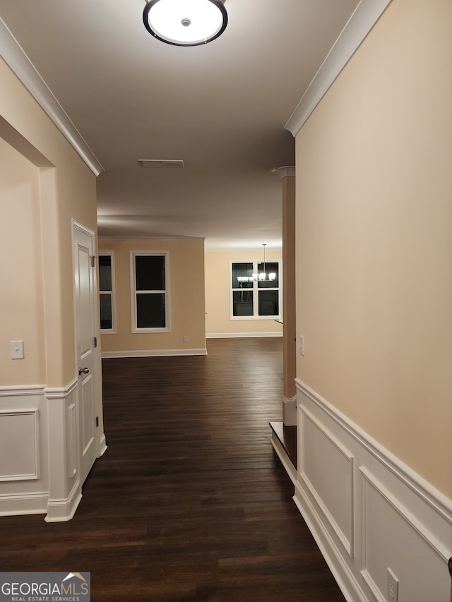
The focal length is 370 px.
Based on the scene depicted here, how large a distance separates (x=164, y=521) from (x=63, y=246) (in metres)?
1.94

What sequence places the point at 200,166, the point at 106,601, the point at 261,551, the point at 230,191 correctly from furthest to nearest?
1. the point at 230,191
2. the point at 200,166
3. the point at 261,551
4. the point at 106,601

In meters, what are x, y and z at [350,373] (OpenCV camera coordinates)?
(0.58, 0.34, 1.71)

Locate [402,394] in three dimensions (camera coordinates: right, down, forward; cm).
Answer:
(62, 33, 129)

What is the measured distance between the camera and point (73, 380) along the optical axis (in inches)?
103

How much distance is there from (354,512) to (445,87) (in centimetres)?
171

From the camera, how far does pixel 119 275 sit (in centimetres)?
806

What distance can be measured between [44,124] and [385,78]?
1841mm

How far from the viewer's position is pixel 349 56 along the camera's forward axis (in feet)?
5.40

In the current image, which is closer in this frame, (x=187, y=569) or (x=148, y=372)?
(x=187, y=569)

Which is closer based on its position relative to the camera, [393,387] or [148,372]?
[393,387]

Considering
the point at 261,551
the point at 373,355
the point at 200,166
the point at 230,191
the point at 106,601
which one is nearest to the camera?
the point at 373,355

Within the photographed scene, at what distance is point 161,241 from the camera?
812cm

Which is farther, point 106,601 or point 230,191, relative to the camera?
point 230,191

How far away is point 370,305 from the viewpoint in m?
1.51

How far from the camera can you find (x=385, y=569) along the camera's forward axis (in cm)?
145

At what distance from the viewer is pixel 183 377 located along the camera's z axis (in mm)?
6285

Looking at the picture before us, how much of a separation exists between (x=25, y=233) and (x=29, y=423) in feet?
4.17

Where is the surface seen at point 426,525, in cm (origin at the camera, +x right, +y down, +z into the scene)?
(65, 73, 119)

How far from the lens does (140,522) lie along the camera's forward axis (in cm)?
238

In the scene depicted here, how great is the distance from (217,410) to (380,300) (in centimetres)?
352

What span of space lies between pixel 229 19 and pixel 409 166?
0.97 metres

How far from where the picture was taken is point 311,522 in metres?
2.27
